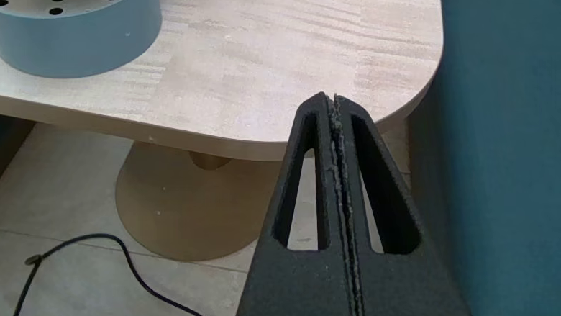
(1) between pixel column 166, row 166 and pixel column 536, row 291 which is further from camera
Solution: pixel column 166, row 166
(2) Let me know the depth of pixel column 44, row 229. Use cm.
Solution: approximately 94.2 cm
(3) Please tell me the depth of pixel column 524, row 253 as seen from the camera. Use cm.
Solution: approximately 54.3 cm
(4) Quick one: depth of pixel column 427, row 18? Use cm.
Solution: approximately 35.1 cm
